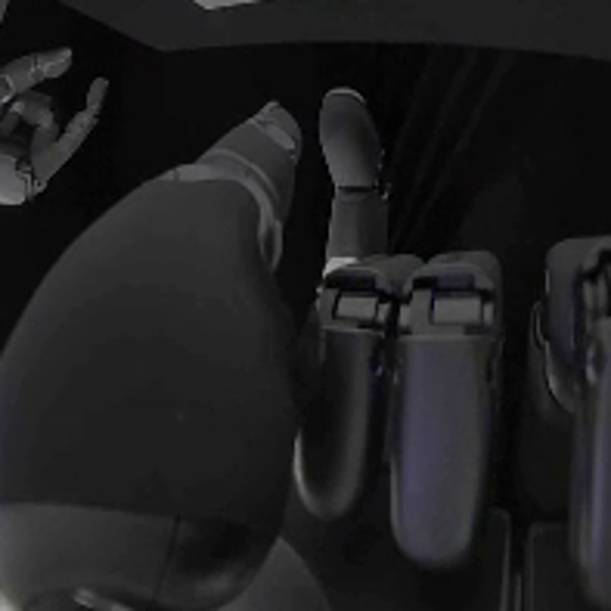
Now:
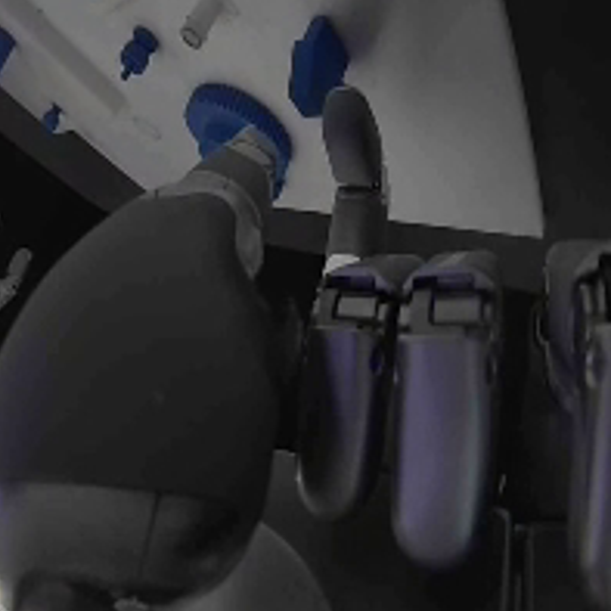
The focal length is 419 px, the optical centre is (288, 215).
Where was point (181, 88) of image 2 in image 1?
out of view
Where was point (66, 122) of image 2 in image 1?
out of view
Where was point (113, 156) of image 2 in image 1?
out of view
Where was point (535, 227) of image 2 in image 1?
out of view
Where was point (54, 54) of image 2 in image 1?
out of view
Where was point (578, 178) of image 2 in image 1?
out of view
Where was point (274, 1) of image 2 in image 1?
out of view
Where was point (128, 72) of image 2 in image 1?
out of view
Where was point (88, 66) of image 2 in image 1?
out of view
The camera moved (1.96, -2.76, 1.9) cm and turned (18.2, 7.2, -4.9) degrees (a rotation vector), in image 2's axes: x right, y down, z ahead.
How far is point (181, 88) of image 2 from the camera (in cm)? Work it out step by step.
Match in image 1: out of view, so can't triangulate
Depth ≈ 22.0 cm
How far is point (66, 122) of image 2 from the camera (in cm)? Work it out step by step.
Match in image 1: out of view, so can't triangulate
Depth ≈ 30.9 cm
